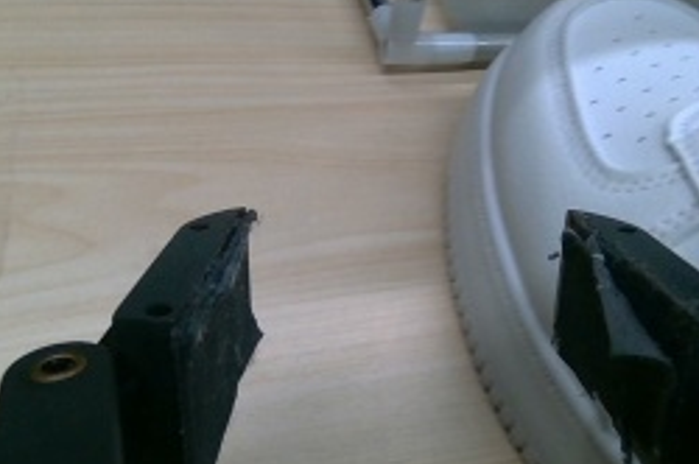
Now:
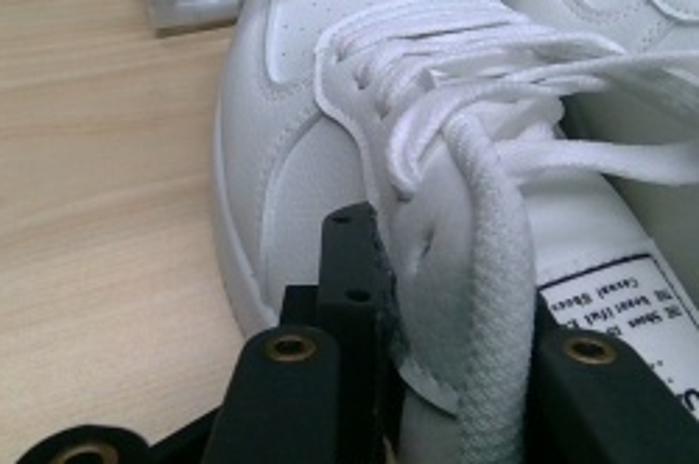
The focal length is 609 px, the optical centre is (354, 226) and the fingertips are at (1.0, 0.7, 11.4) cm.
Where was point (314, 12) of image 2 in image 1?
[629, 90]
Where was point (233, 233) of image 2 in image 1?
[530, 316]
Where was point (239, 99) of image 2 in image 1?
[550, 180]
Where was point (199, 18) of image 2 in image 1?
[434, 59]
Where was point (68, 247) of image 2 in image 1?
[317, 293]
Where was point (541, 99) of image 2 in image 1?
out of view
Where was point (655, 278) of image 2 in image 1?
out of view
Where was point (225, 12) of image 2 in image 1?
[457, 57]
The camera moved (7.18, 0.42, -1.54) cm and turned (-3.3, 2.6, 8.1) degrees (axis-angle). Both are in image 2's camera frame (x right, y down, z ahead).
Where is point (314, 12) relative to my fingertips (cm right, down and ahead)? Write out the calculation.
Same point in image 1: (629, 90)
Lens distortion: small
With the camera's turn undone = (629, 90) rotated by (3.3, -2.6, -8.1) degrees = (576, 20)
Disparity in x = 576 - 314 = 262 px
Pixels from centre = 576 - 354 = 222 px
Depth = (focal length × move right - pixels from centre × move ahead) / disparity = (609 × 7.18 - 222 × (-1.54)) / 262 = (4372.62 - (-341.88)) / 262 = 4714.5 / 262 = 18.0 cm
Right of the camera = (x - centre x) × depth / focal length = (314 - 354) × 18.0 / 609 = -1.2 cm
Down from the camera = (y - centre y) × depth / focal length = (12 - 226) × 18.0 / 609 = -6.3 cm
Offset = (right, down, depth) - fingertips = (-1.2, -6.3, 18.0) - (1.0, 0.7, 11.4) = (-2.2, -7.0, 6.6) cm
Would the fingertips close on that exact spot? no
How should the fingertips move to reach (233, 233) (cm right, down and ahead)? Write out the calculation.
Same point in image 1: (530, 316)
Lens distortion: small
With the camera's turn undone = (530, 316) rotated by (3.3, -2.6, -8.1) degrees = (508, 256)
Disparity in x = 508 - 233 = 275 px
Pixels from centre = 508 - 354 = 154 px
Depth = (focal length × move right - pixels from centre × move ahead) / disparity = (609 × 7.18 - 154 × (-1.54)) / 275 = (4372.62 - (-237.16)) / 275 = 4609.78 / 275 = 16.8 cm
Right of the camera = (x - centre x) × depth / focal length = (233 - 354) × 16.8 / 609 = -3.3 cm
Down from the camera = (y - centre y) × depth / focal length = (233 - 226) × 16.8 / 609 = 0.2 cm
Offset = (right, down, depth) - fingertips = (-3.3, 0.2, 16.8) - (1.0, 0.7, 11.4) = (-4.3, -0.5, 5.4) cm
Would the fingertips close on that exact spot? no
